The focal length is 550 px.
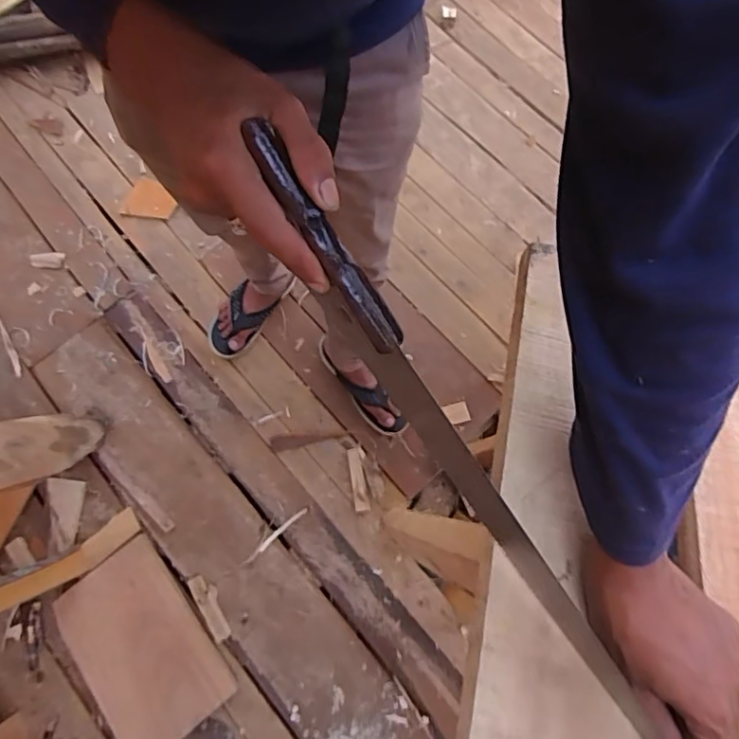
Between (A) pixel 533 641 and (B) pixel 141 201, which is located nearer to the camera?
(A) pixel 533 641

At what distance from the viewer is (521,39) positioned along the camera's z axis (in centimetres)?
148.4

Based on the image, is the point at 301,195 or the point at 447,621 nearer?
the point at 301,195

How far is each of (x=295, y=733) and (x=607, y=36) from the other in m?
1.181

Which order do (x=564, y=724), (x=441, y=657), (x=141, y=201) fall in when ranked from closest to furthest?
(x=564, y=724)
(x=441, y=657)
(x=141, y=201)

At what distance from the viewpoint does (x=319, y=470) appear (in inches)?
45.75

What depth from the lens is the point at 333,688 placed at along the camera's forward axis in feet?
3.570

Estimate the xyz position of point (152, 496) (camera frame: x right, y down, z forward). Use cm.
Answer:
(-44.0, 25.0, 111.5)

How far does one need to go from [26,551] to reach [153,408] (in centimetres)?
34.7

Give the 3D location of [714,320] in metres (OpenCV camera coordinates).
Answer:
(0.152, -0.023, 0.251)

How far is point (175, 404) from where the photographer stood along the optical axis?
1178mm

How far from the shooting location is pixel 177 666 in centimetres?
104.7

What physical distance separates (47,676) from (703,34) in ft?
4.263

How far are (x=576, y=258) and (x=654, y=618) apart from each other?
225 mm

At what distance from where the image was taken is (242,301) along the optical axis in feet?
3.864

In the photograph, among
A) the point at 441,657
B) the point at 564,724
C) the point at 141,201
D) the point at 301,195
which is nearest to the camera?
the point at 301,195

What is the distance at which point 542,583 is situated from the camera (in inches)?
14.96

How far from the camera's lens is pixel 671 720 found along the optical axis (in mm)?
371

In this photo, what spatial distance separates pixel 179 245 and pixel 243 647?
2.801 ft

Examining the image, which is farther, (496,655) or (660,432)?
(496,655)

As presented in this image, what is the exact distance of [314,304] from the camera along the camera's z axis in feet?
4.028

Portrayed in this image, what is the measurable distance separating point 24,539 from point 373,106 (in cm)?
104.3

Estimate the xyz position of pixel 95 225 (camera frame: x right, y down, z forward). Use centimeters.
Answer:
(-65.7, -34.5, 123.9)
